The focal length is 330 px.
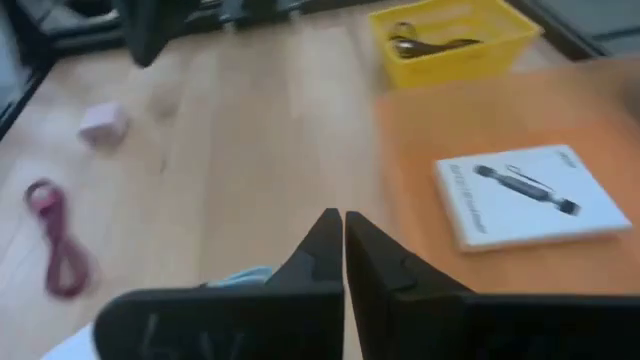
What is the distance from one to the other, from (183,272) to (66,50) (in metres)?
0.480

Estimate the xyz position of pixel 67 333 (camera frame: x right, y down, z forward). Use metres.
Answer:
(-0.192, 0.117, 0.245)

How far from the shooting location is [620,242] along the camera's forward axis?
24.3 centimetres

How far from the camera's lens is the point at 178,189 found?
0.324m

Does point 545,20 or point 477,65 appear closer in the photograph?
point 477,65

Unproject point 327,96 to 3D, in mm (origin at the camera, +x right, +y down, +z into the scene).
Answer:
(8, -99, 390)

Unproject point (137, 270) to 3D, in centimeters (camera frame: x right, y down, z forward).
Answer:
(-15.4, 7.7, 27.2)

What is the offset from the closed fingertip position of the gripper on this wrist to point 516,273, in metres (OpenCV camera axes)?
(0.133, 0.051, 0.129)

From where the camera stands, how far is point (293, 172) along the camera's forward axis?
1.054ft

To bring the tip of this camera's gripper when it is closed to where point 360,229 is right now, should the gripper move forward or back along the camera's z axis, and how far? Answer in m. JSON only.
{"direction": "back", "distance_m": 0.020}

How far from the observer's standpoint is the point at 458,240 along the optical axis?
256mm

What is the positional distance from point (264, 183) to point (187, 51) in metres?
0.305

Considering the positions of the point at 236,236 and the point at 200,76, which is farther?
the point at 200,76

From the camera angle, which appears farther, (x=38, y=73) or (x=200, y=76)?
(x=38, y=73)

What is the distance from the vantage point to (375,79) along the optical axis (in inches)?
15.76

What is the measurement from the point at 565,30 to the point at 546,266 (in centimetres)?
31.9

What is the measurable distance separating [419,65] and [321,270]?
308mm

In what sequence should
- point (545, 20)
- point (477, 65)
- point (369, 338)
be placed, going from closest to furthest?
point (369, 338) → point (477, 65) → point (545, 20)

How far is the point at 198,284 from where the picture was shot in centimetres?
25.9

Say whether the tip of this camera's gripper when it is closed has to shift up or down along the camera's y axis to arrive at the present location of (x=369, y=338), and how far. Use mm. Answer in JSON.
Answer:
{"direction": "down", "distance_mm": 19}

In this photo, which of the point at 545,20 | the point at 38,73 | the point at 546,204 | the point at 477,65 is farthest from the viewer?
the point at 38,73

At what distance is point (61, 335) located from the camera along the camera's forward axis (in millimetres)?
245

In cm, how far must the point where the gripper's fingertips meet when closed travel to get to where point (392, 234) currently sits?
16.9

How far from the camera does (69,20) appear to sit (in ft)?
1.810

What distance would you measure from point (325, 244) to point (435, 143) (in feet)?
0.865

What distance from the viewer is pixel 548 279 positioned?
23.2cm

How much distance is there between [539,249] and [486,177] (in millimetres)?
67
